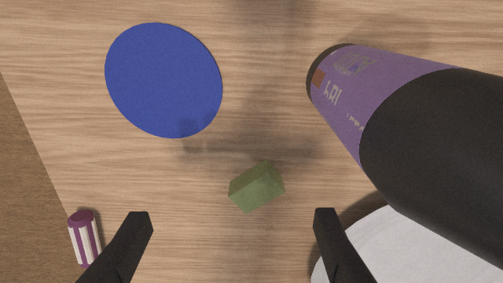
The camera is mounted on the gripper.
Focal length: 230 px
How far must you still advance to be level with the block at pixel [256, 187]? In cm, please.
6.0 cm along the approach axis.
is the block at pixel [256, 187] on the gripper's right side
Yep
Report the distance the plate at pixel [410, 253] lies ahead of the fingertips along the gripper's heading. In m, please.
It's 0.077 m.
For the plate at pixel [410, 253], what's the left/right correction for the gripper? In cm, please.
19.0 cm right to line up with the plate at pixel [410, 253].
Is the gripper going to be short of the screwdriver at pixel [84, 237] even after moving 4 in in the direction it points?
Nope
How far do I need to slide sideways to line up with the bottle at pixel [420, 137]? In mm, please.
56 mm right.
